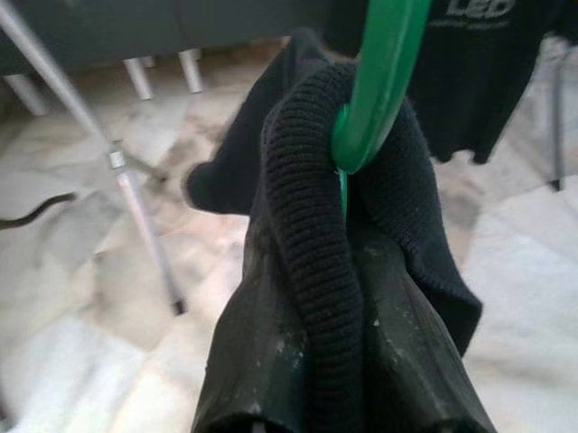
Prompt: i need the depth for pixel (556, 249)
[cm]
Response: 87.1 cm

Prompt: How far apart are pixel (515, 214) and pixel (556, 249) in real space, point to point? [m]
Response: 0.124 m

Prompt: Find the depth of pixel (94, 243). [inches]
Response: 37.1 in

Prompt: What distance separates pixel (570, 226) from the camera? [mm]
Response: 903 mm

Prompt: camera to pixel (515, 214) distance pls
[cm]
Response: 93.4 cm

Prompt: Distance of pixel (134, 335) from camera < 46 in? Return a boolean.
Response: true

